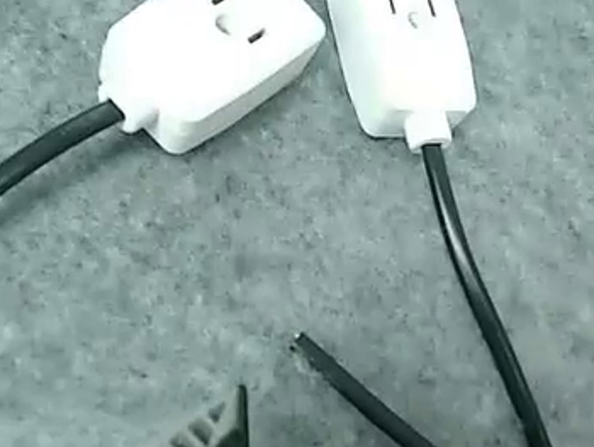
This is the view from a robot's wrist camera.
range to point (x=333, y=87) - 20.4 cm
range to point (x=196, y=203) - 17.8 cm
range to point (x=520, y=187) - 21.5 cm
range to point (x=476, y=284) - 18.9 cm
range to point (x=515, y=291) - 19.9 cm
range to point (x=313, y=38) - 18.4 cm
